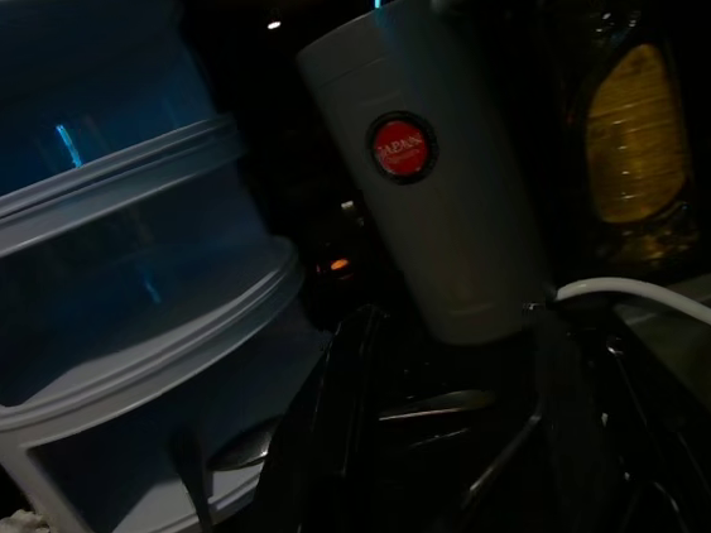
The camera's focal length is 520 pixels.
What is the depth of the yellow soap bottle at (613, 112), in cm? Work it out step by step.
True span ≈ 8.5 cm
Opposite edges: (564, 119), (680, 103)
Apparent span = √((680 - 564)² + (119 - 103)²) = 117 px
Distance from the camera = focal length × true span / apparent span = 520 × 8.5 / 117 = 37.8 cm
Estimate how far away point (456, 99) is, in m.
0.328
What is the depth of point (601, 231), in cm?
42.6
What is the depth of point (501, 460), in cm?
28.1
